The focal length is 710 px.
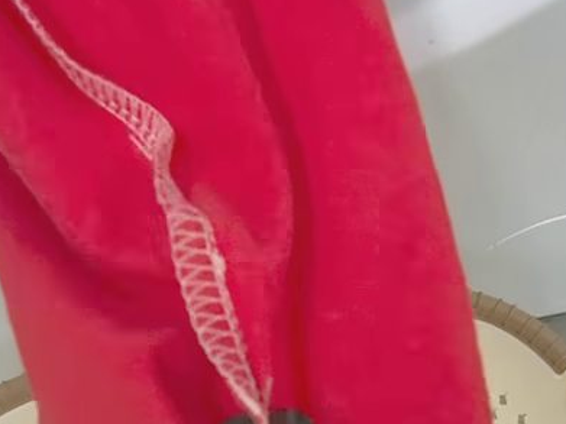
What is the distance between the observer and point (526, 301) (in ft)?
1.366

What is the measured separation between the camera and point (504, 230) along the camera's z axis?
34.4 centimetres

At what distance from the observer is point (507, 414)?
0.308m

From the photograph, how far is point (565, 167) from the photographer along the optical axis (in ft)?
1.034

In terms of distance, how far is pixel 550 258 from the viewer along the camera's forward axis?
0.379 meters

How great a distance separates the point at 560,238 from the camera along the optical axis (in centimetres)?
36.6
